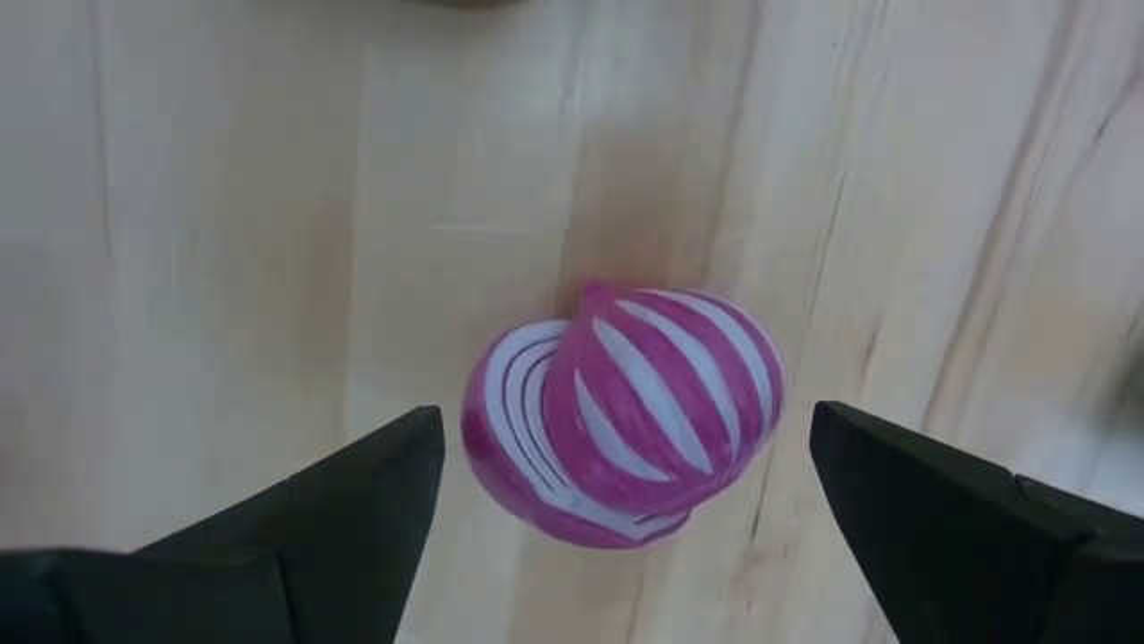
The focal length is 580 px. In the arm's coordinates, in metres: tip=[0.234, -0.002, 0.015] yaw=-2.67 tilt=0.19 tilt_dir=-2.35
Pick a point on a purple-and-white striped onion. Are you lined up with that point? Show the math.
Purple-and-white striped onion: at (624, 415)
Going straight down, the gripper lands at: (630, 425)
Error right in the image ≈ -0.003 m
Error up in the image ≈ 0.006 m
Image right, in the arm's axes = (cos(yaw), sin(yaw)) = (cos(-2.67), sin(-2.67)) = (-0.891, -0.454)
Image up, in the arm's axes = (-sin(yaw), cos(yaw)) = (0.454, -0.891)
Move = error right · image right + error up · image up = -0.003 · (-0.891, -0.454) + 0.006 · (0.454, -0.891) = (0.005, -0.004) m
Goal = tip + move = (0.234, -0.002) + (0.005, -0.004) = (0.239, -0.006) m
Length of the move = √(0.005² + (-0.004)²) = 0.006 m
Lined up (within 0.02 m)? 0.006 < 0.02, so yes
